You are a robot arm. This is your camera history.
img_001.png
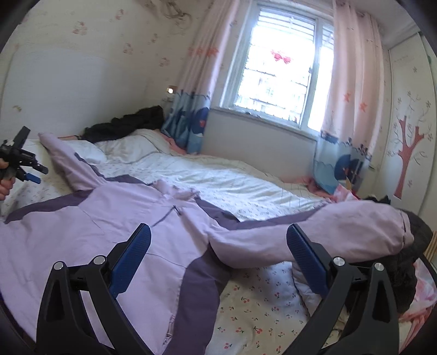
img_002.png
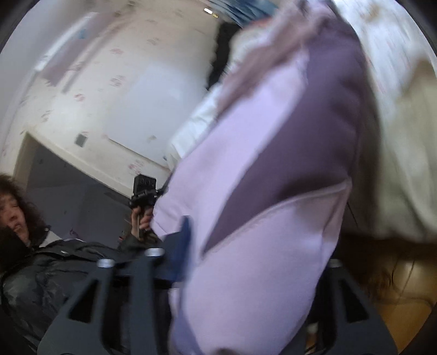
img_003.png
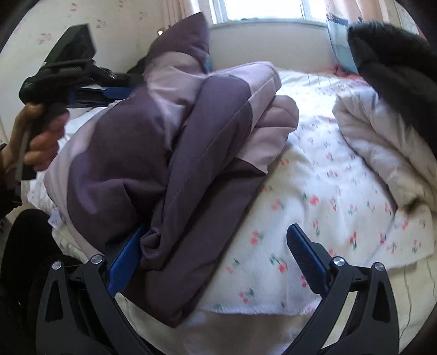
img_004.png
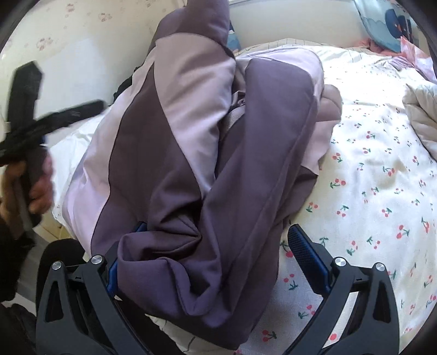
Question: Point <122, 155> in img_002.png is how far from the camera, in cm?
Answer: 101.4

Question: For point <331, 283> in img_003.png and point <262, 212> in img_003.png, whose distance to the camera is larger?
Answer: point <262, 212> in img_003.png

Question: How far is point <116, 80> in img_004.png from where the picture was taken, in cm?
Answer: 86.2

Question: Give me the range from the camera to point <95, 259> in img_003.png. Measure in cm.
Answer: 6.1

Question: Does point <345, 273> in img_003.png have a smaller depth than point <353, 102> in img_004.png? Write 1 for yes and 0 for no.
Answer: 1

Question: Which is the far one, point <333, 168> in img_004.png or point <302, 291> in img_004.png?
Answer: point <333, 168> in img_004.png

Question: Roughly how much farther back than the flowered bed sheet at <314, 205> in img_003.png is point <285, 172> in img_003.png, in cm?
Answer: 5.0

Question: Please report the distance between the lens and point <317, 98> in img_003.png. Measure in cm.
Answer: 46.5

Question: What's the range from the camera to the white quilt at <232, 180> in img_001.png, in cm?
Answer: 94.0

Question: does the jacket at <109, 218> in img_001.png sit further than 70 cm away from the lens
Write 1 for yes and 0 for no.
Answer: 0

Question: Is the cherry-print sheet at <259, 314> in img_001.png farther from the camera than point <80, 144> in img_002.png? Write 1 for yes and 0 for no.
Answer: 0

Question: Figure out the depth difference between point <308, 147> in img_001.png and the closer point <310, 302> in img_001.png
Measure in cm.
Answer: 90.9

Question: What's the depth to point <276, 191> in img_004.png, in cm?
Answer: 8.7

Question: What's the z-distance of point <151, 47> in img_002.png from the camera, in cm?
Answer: 106.7

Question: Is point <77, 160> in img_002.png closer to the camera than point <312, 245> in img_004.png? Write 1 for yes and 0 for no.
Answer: 0

